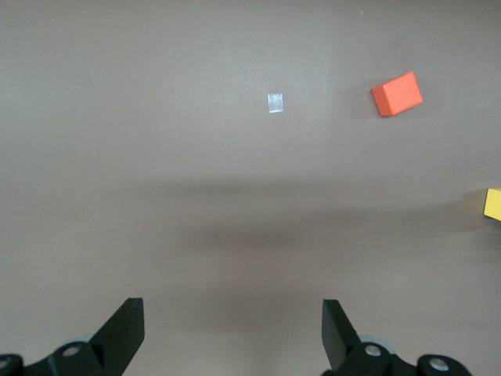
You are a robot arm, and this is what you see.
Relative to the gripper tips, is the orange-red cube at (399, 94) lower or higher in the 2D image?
Higher.
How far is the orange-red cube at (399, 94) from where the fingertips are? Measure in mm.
439mm.
